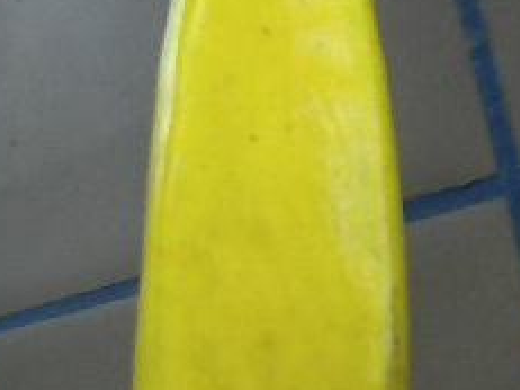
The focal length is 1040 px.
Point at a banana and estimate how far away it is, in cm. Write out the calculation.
Position in the image: (273, 364)
Edge pixels: (142, 262), (404, 262)
Span in the image = 404 - 142 = 262 px
Real span ≈ 3.2 cm
Depth = focal length × real span / span in the image = 1040 × 3.2 / 262 = 12.7 cm
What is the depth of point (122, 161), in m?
0.582
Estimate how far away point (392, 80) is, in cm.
45.7
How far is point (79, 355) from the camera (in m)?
0.593
